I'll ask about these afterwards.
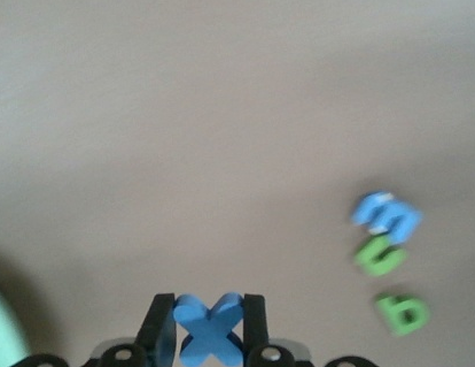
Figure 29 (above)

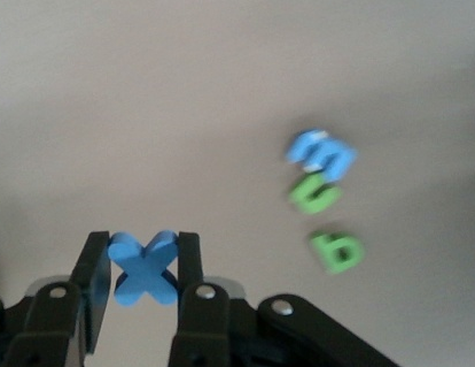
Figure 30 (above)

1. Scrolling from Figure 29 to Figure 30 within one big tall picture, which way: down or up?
down
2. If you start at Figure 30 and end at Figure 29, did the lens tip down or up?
up
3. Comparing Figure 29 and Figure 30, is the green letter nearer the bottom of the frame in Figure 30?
no
